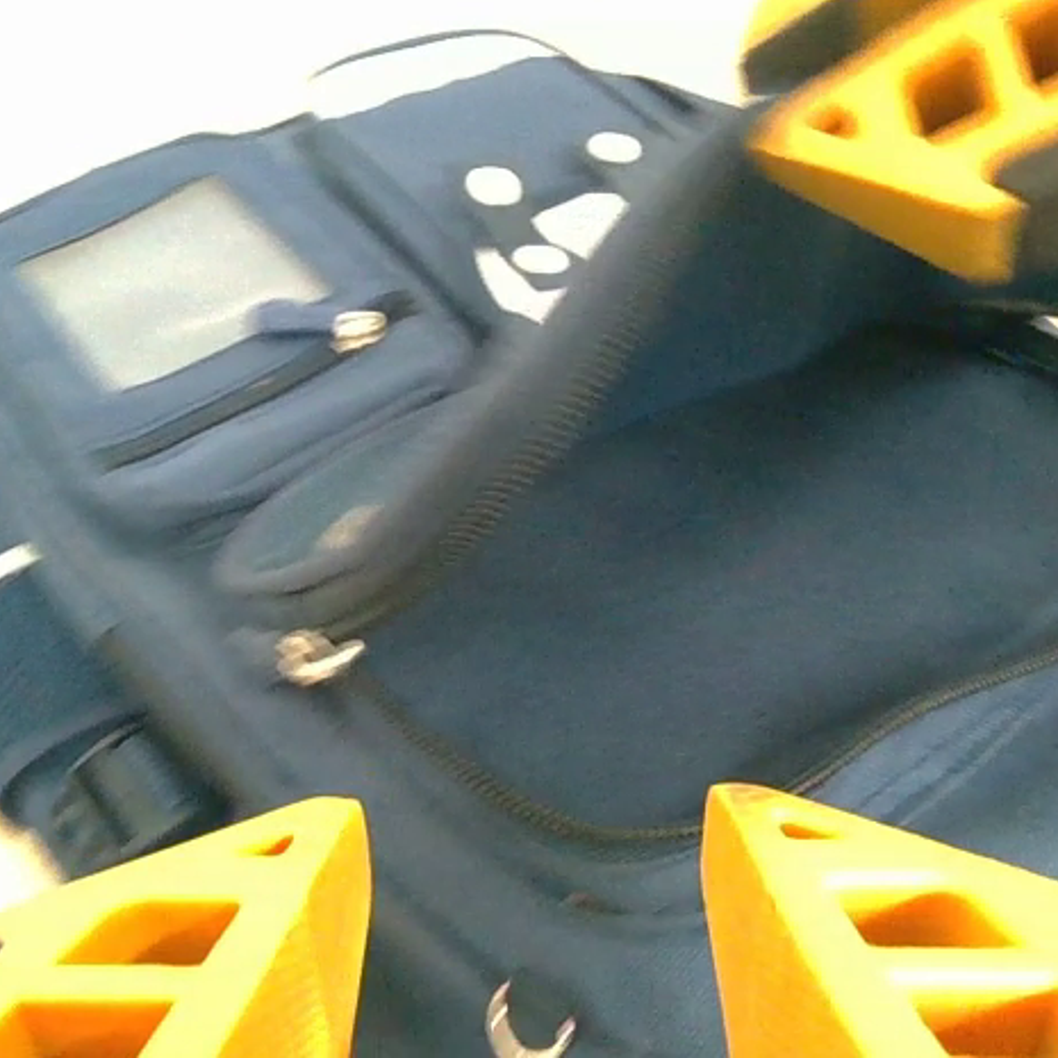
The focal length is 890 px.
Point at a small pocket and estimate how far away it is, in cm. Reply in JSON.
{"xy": [189, 317], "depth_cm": 28.8}
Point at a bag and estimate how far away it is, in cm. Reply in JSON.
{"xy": [906, 544], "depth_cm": 22.4}
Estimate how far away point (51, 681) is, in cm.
23.6
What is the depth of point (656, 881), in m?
0.173
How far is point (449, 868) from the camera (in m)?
0.177
